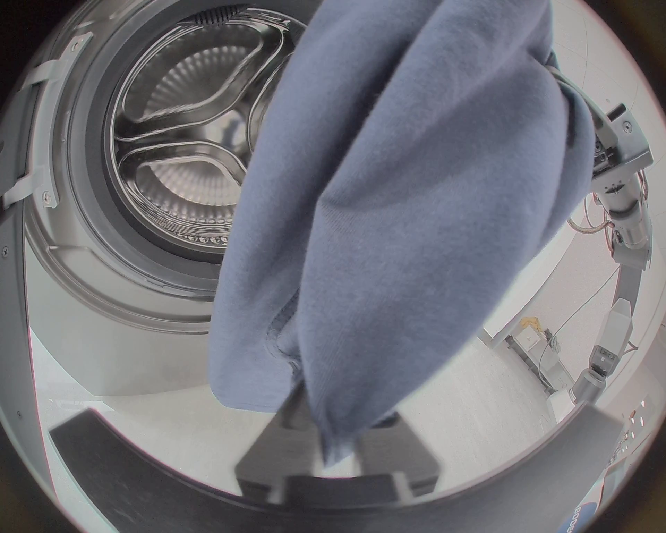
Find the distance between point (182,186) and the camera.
29.6 cm
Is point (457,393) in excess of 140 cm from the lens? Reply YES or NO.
NO
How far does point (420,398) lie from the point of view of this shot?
54.7 cm
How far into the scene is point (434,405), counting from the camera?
53.7 cm
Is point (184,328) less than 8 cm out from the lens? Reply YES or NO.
NO
